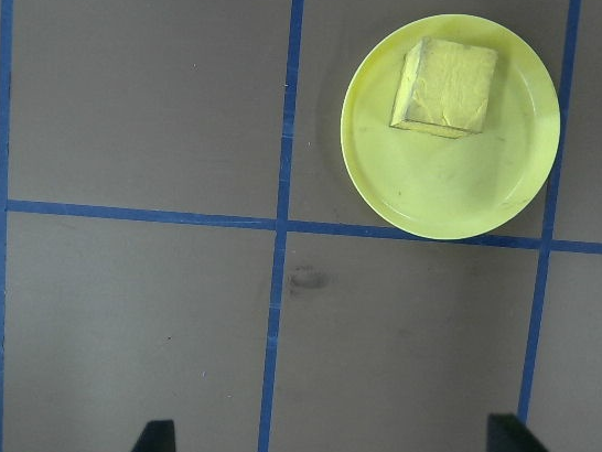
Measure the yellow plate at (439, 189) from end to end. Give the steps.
Real size ≈ 18.3 cm
Edges: (450, 14), (450, 238)
Size in pixels = 238 - 14 = 224 px
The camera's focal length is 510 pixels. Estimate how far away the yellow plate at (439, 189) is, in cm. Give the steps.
Depth = focal length * real size / size in pixels = 510 * 18.3 / 224 = 41.7 cm
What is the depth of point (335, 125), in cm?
43.9
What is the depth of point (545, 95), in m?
0.43
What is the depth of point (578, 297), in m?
0.46
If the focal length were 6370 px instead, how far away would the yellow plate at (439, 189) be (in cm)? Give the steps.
Depth = focal length * real size / size in pixels = 6370 * 18.3 / 224 = 520.4 cm
